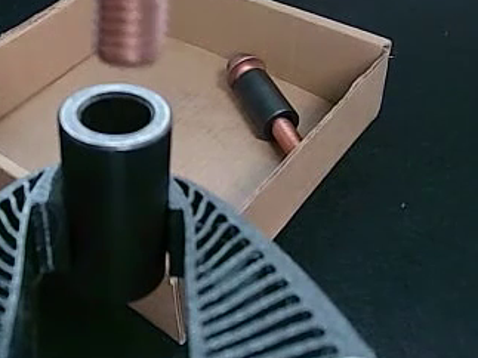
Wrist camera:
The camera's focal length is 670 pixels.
Operator: Is the breadth of the black sleeve smaller than 40 millimeters?
A. No
B. Yes
Robot: B.
Operator: depth check: the cardboard box vs the black sleeve, which is farther
A. the black sleeve
B. the cardboard box
Robot: B.
Operator: Give an estimate of the distance between the black sleeve located at (111, 175) and the cardboard box located at (323, 62).
A. 193 millimeters
B. 278 millimeters
Robot: B.
